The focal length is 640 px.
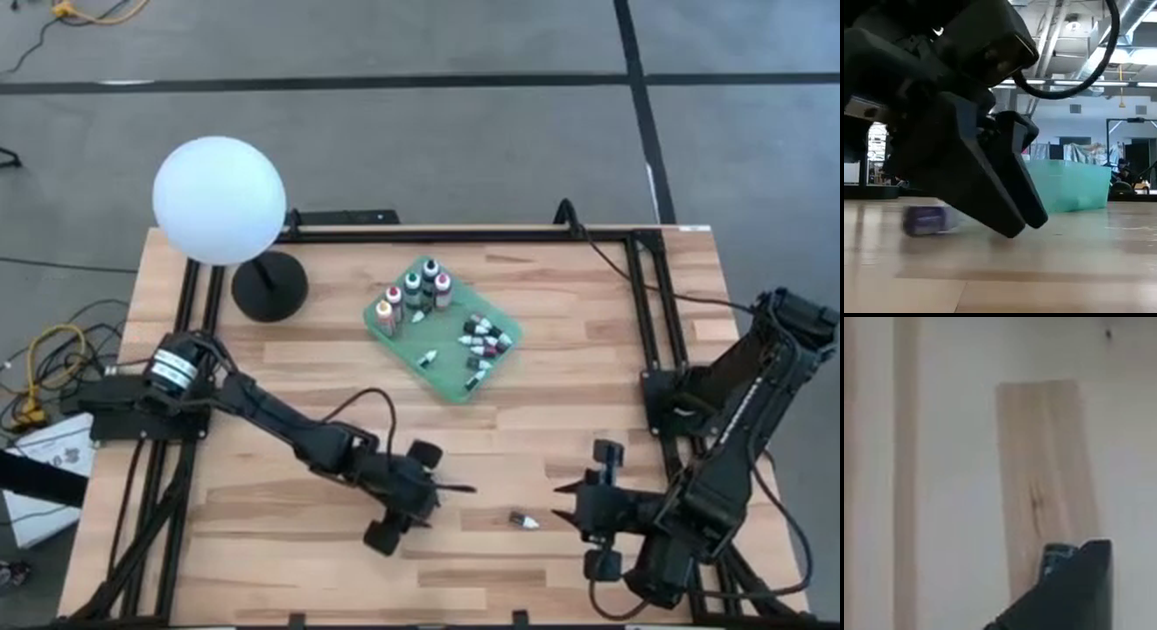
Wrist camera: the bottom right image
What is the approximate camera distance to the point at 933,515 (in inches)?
10.78

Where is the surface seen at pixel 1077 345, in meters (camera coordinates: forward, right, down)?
(0.305, 0.037, -0.061)

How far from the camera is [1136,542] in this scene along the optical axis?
0.265m

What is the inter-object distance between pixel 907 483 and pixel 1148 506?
102 millimetres

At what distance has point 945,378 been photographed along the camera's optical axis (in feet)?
0.981

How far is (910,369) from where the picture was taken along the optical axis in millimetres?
302

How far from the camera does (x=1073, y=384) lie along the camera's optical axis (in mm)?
296

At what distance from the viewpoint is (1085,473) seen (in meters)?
0.278

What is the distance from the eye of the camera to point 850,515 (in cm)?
27.6

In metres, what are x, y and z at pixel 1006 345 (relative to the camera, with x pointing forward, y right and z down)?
(0.305, 0.004, -0.060)

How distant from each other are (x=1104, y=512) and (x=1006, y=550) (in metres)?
0.044

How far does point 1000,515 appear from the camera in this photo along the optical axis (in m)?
0.273

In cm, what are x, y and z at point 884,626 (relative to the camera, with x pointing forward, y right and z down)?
(25.7, -4.2, 5.8)

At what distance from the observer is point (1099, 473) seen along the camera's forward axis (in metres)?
0.278
